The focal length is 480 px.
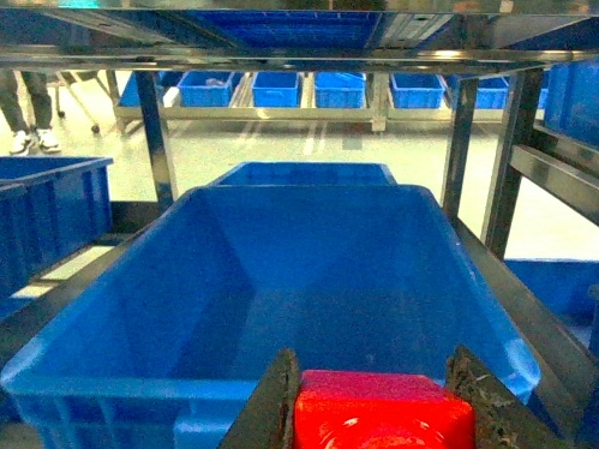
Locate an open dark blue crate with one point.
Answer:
(298, 270)

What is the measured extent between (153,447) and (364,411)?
26.3 centimetres

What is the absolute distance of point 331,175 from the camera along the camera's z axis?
3.679ft

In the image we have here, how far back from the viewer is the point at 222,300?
700 millimetres

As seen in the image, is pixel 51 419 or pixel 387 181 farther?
pixel 387 181

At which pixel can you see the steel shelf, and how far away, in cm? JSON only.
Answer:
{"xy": [156, 137], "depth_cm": 108.5}

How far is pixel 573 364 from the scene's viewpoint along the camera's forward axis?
1.686 ft

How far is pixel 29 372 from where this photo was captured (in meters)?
0.30

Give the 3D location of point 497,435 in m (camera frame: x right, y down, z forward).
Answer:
(0.032, 0.034, 0.074)

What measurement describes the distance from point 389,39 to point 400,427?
470 millimetres

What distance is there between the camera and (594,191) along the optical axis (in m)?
0.67

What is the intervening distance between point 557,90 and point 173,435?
1.04 meters

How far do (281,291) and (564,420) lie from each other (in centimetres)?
40.7

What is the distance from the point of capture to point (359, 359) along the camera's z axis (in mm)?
566

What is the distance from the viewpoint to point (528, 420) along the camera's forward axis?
7.0 cm

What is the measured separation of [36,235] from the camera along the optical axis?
2.954 ft

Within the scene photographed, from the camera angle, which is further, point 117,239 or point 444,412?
point 117,239

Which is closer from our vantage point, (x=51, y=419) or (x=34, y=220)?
(x=51, y=419)

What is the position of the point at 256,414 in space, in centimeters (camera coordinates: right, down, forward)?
(-0.7, 3.0, 7.3)
